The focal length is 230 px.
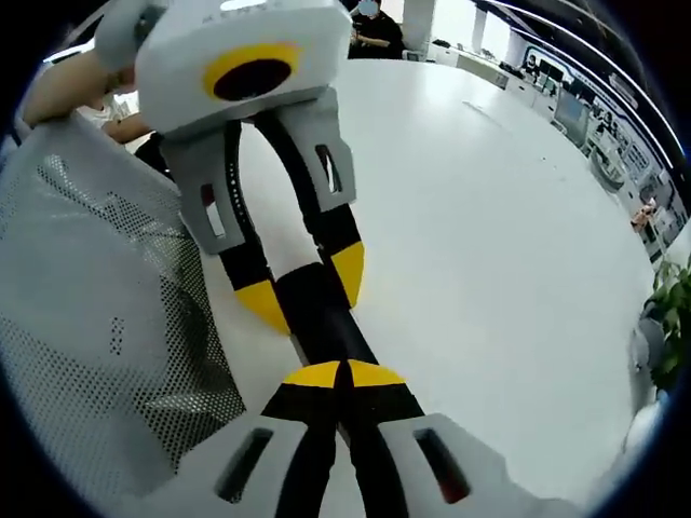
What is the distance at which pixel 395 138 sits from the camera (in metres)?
0.265

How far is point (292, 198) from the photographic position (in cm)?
20.7

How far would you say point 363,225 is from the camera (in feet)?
0.628

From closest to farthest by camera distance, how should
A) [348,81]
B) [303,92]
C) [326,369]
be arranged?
[303,92], [326,369], [348,81]

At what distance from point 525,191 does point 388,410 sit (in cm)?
32.4

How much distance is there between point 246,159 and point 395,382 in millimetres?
275

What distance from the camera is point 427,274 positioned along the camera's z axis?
0.169 m

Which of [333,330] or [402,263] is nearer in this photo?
[333,330]

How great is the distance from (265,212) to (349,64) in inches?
26.51

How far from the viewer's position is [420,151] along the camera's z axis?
0.252m

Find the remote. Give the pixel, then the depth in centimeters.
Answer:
(322,315), 13.5 centimeters

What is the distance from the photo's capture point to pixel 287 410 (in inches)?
2.41

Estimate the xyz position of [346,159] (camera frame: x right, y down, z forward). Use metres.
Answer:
(0.001, -0.048, 0.101)

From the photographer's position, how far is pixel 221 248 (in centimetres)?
9.6

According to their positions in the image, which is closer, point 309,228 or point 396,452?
point 396,452

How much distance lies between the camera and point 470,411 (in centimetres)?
11.6

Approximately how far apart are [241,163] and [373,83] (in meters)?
0.379

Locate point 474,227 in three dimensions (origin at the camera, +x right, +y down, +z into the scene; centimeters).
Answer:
(12.7, -3.2, 19.4)
